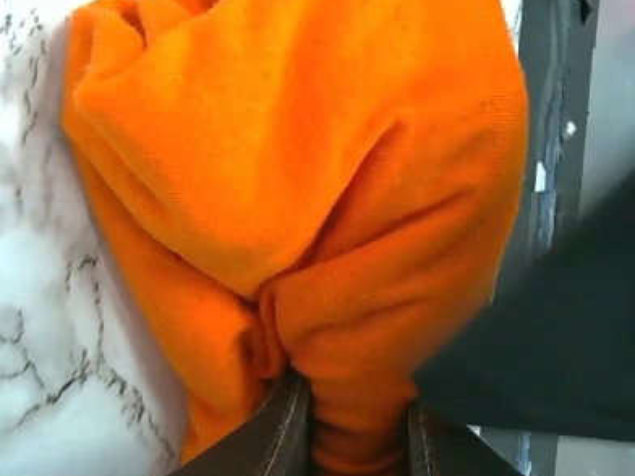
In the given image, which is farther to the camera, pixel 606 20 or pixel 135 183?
pixel 606 20

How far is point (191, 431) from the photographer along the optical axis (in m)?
0.142

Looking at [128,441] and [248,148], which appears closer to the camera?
[248,148]

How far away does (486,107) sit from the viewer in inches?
4.22

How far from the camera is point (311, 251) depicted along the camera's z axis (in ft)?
0.377

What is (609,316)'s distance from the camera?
8.3cm

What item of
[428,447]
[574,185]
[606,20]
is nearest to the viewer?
[428,447]

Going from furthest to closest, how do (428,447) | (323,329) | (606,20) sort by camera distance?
(606,20) → (323,329) → (428,447)

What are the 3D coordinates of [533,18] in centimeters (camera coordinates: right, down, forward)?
(11.0, -11.1, 32.1)

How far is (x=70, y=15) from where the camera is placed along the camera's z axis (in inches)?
4.78

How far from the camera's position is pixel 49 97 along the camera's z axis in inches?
4.67

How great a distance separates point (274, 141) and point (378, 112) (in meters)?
0.018

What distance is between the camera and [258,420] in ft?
0.349

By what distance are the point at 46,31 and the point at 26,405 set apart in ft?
0.213

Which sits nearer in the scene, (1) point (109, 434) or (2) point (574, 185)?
(1) point (109, 434)

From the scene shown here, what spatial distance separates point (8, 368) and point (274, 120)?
6.1 centimetres

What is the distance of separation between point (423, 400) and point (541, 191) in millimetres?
268

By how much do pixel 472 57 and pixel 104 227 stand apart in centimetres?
7.3

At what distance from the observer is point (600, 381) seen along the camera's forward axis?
84 mm

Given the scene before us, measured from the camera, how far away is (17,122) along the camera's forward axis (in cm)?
11.4

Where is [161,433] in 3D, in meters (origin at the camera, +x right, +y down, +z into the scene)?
(-0.033, 0.042, 0.137)

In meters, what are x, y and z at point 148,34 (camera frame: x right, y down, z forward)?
(-0.029, -0.035, 0.119)

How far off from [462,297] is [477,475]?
4.1 centimetres
